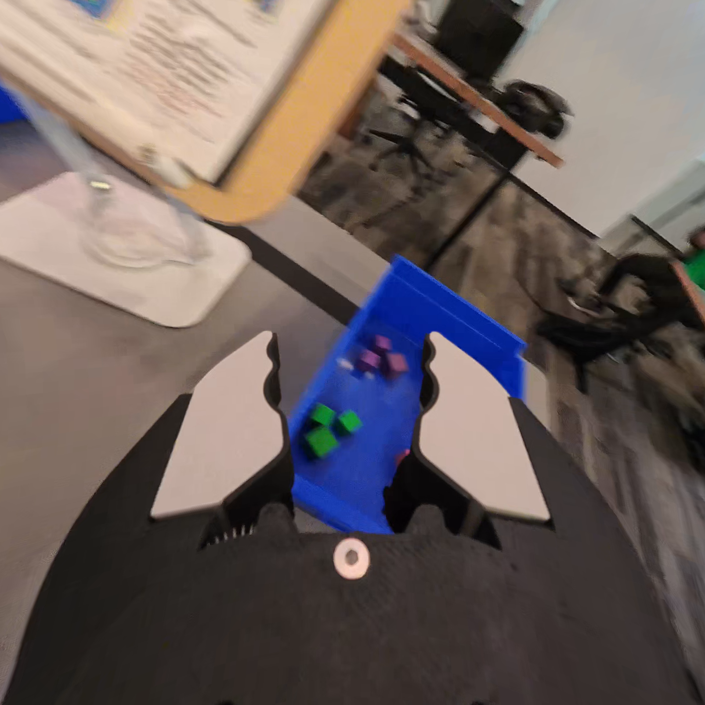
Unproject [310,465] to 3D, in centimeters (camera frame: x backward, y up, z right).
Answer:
(-30.3, -11.6, -4.3)

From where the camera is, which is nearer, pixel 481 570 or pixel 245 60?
pixel 481 570

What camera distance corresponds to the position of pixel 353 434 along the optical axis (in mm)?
339

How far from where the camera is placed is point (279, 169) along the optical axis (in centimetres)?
20.7

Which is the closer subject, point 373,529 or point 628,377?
point 373,529

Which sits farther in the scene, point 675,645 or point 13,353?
point 675,645

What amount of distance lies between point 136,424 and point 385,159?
113.12 inches

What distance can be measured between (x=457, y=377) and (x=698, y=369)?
4.610 meters

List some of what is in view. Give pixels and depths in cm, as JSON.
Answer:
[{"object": "blue box", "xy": [450, 316], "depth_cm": 40.6}]

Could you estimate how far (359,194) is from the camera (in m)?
2.062

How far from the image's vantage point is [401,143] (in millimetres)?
2343

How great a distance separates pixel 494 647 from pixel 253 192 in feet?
0.801

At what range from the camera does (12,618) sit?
0.185 m

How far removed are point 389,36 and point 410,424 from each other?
0.356 m

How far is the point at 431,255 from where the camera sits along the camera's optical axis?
2.045 meters

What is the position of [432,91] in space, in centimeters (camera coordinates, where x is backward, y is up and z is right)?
(-121.0, 106.6, 32.7)

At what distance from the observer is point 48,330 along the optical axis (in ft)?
0.890

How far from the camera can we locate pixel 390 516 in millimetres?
306
